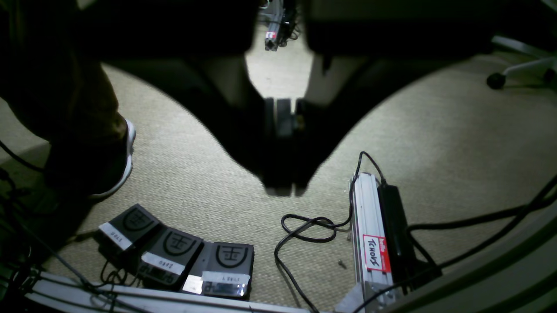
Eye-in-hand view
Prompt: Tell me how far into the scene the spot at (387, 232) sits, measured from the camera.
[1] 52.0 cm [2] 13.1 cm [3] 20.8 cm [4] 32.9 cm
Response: 1

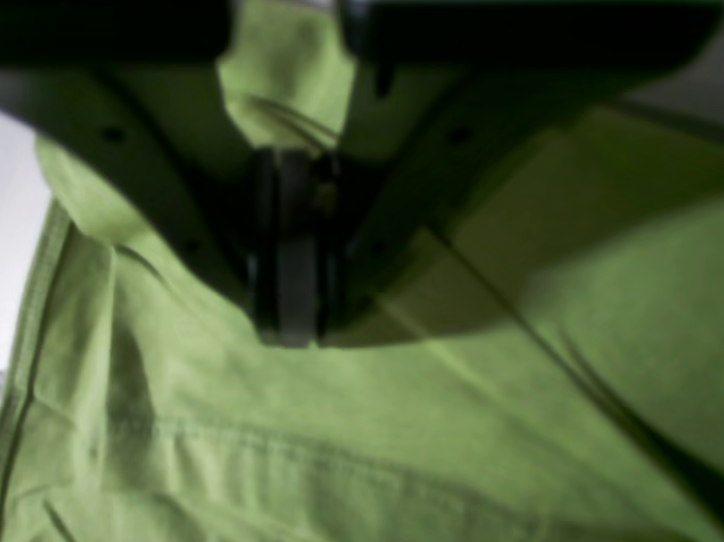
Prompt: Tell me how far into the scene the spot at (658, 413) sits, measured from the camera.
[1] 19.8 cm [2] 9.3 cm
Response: 2

